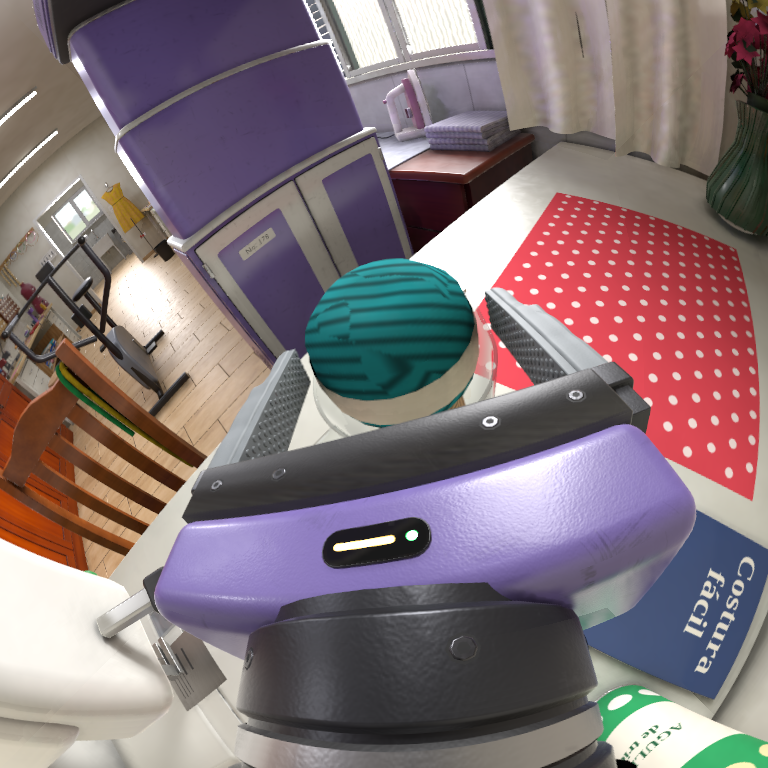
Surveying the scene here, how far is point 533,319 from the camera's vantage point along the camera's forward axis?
0.401 ft

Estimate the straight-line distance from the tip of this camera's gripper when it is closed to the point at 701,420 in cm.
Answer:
34.0

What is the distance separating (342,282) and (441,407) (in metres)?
0.09

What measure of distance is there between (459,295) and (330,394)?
3.30 inches

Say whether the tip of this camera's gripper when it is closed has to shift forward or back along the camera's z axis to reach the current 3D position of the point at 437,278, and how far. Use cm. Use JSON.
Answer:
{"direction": "back", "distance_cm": 2.4}

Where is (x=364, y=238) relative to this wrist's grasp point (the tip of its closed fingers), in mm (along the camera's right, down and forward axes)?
(-51, -318, 546)

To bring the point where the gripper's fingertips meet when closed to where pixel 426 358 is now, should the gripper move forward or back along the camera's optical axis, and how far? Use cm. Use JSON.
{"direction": "back", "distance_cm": 3.9}

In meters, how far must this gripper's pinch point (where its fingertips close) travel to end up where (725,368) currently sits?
0.41

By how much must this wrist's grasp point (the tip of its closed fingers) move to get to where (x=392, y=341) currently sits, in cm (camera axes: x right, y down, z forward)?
(-0.1, 0.7, -4.0)

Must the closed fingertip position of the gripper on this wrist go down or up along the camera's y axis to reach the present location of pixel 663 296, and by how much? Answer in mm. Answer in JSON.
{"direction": "up", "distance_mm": 95}

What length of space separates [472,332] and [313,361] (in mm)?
83

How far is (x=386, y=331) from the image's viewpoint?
145 millimetres

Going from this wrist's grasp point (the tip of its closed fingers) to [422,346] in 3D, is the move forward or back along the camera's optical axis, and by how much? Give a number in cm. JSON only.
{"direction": "back", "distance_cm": 3.9}

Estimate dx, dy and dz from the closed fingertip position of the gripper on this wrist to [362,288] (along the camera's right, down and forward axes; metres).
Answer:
(-0.016, -0.024, -0.015)

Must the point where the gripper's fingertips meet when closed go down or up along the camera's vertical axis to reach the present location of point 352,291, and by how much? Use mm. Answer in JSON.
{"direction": "up", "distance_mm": 23}

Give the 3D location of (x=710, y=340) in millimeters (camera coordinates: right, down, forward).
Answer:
(416, -55, 272)

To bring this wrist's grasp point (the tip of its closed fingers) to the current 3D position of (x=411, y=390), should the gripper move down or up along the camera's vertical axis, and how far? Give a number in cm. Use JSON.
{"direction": "down", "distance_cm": 2.9}

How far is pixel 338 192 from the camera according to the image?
2.032 ft

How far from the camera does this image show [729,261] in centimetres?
31.9

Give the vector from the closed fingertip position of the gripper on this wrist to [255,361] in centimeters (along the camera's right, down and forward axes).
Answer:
(-72.2, -10.0, 156.5)
